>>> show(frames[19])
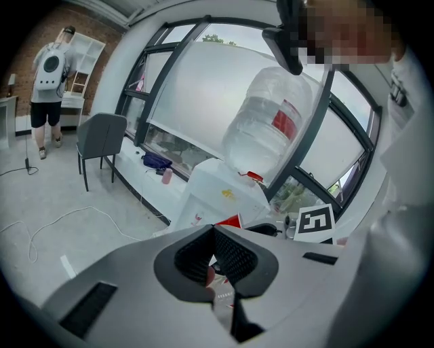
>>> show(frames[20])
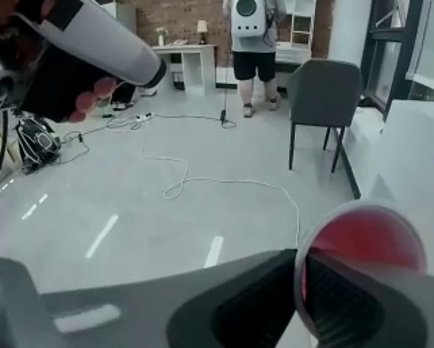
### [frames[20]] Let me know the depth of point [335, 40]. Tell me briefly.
Around 193.7 centimeters.

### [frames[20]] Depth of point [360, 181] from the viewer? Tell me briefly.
Looks like 101.9 centimeters.

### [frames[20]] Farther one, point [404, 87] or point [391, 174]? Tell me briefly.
Point [404, 87] is farther.

